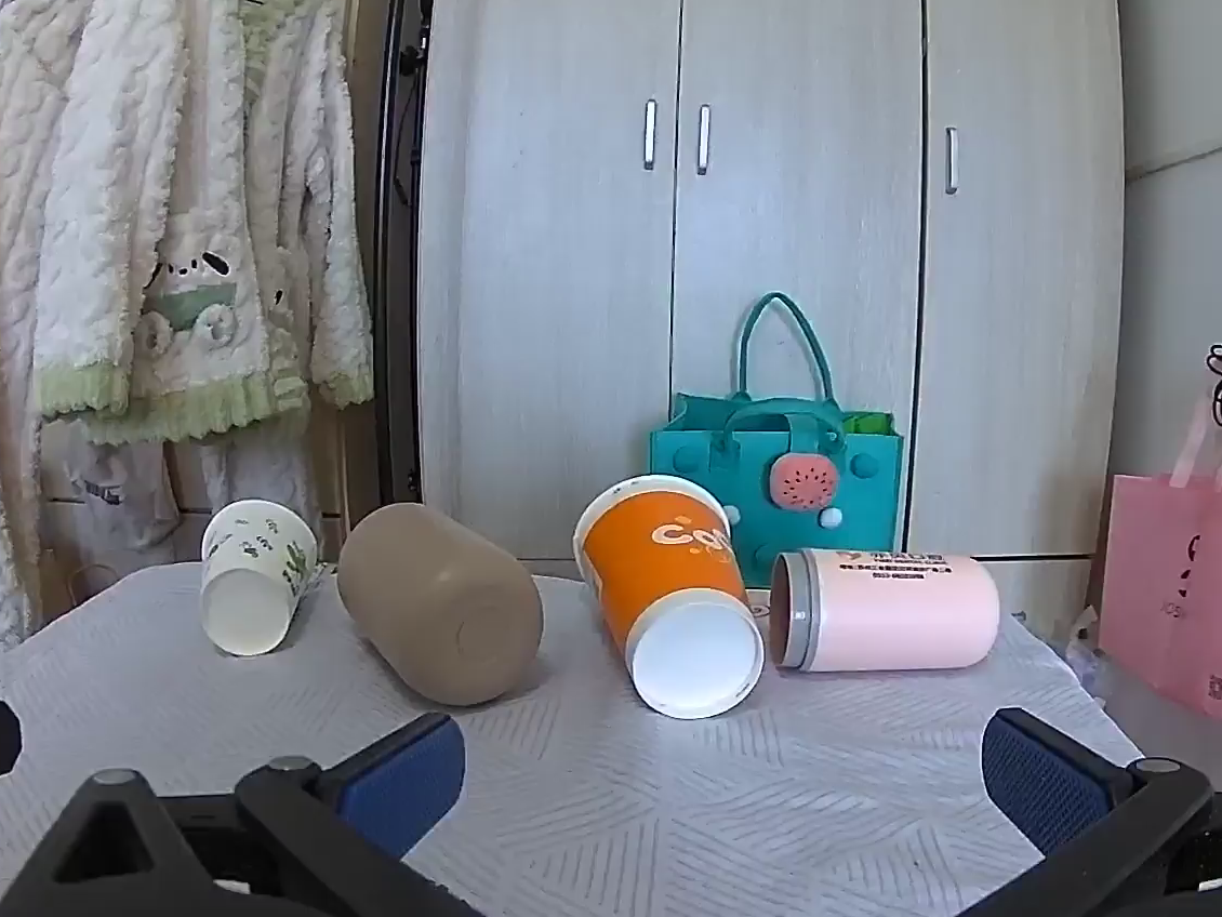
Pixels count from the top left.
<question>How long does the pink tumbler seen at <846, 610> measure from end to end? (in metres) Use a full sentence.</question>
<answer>Along its longest axis, the pink tumbler seen at <846, 610> measures 0.120 m.</answer>
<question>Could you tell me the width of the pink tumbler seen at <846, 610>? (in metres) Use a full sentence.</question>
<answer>The physical width of the pink tumbler seen at <846, 610> comes out to 0.059 m.</answer>
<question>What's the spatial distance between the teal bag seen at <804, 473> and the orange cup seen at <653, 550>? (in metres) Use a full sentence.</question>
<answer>The vector from the teal bag seen at <804, 473> to the orange cup seen at <653, 550> has a length of 0.553 m.</answer>
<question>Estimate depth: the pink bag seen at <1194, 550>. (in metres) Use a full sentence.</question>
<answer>The camera sees the pink bag seen at <1194, 550> at a depth of 0.864 m.</answer>
